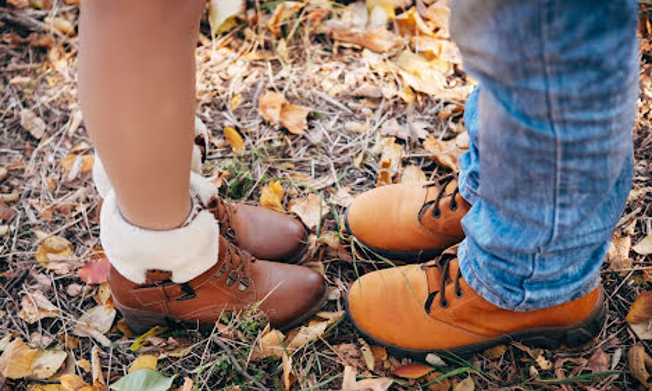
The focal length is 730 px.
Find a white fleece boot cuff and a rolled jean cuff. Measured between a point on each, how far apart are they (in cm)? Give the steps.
White fleece boot cuff: pixel (159, 245), depth ≈ 74.3 cm
Rolled jean cuff: pixel (515, 297), depth ≈ 74.8 cm
Difference in the image plane ≈ 36.9 cm
Depth difference = 74.8 - 74.3 = 0.5 cm
Straight-line distance = √(difference in the image plane² + depth difference²) = √(36.9² + 0.5²) = 36.9 cm
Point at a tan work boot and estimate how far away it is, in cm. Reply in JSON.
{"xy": [459, 315], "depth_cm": 80.7}
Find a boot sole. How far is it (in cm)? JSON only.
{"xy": [526, 336], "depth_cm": 81.6}
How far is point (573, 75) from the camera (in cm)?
60.0
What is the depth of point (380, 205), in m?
0.93
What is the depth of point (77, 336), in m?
0.89
